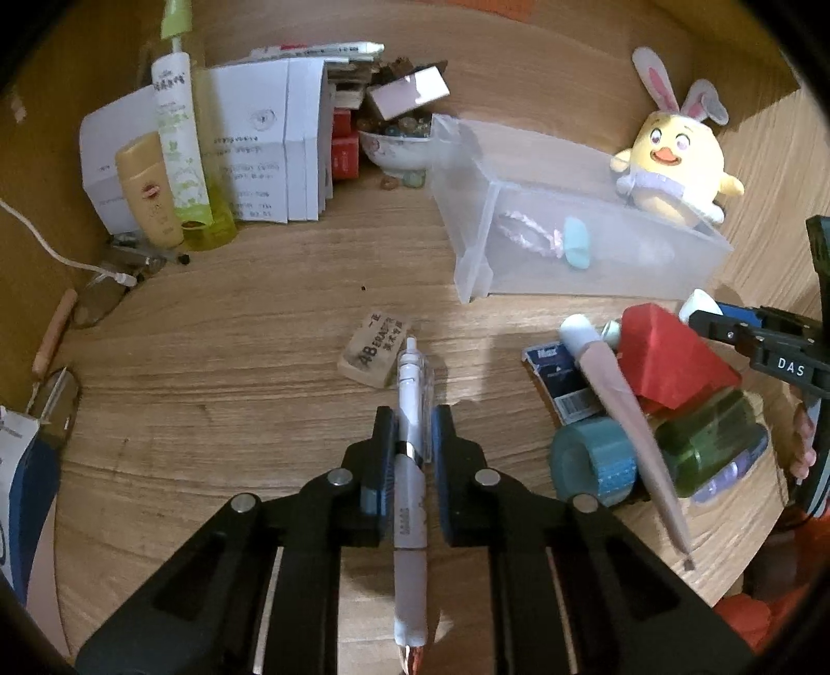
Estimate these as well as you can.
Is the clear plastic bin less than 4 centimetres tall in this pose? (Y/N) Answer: N
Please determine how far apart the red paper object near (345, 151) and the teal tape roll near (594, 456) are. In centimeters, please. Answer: 28.5 centimetres
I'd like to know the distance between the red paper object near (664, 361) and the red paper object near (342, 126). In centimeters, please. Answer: 29.3 centimetres
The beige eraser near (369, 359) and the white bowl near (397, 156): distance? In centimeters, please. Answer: 21.8 centimetres
